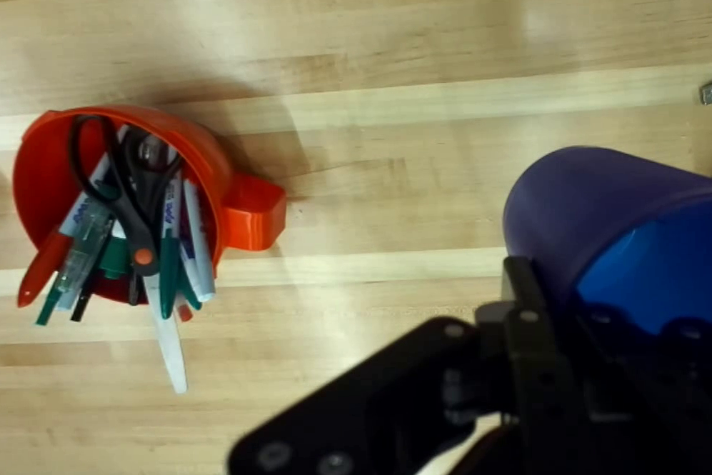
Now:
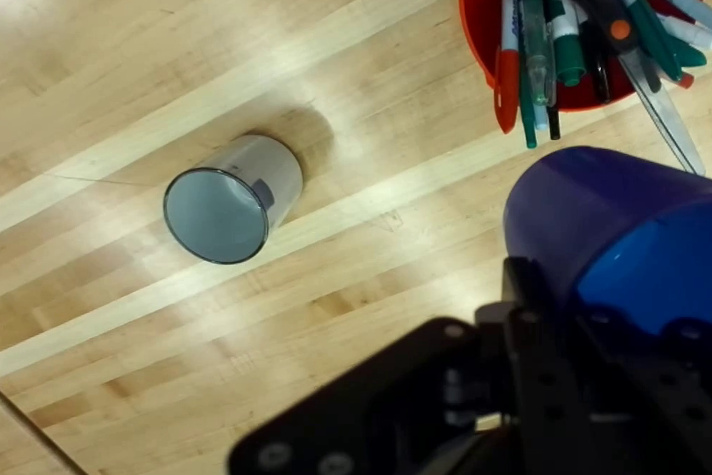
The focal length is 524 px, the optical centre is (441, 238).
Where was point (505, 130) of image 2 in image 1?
[20, 305]
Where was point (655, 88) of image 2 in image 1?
[163, 312]
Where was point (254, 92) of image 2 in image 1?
out of view
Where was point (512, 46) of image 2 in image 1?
[67, 231]
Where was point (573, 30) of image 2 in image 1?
[123, 236]
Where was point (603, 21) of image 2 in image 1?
[132, 244]
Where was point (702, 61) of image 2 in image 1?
[197, 306]
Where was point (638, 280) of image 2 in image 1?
moved
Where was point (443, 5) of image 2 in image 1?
hidden
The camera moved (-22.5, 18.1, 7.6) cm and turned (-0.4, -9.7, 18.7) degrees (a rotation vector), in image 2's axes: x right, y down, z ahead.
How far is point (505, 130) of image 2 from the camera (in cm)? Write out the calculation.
Match in image 1: (20, 305)
Lens distortion: small
With the camera's turn undone = (20, 305) rotated by (0.4, 9.7, -18.7) degrees = (186, 399)
Disparity in x = 186 - 505 = -319 px
Pixels from centre = 186 - 441 = -255 px
Depth = (focal length * move right - pixels from centre * move ahead) / disparity = (524 * (-22.5) - (-255) * 7.6) / (-319) = (-11790 - (-1938)) / (-319) = -9852 / (-319) = 30.9 cm
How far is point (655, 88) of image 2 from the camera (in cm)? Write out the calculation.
Match in image 1: (163, 312)
Lens distortion: small
With the camera's turn undone = (163, 312) rotated by (0.4, 9.7, -18.7) degrees = (301, 369)
Disparity in x = 301 - 655 = -354 px
Pixels from centre = 301 - 441 = -140 px
Depth = (focal length * move right - pixels from centre * move ahead) / disparity = (524 * (-22.5) - (-140) * 7.6) / (-354) = (-11790 - (-1064)) / (-354) = -10726 / (-354) = 30.3 cm
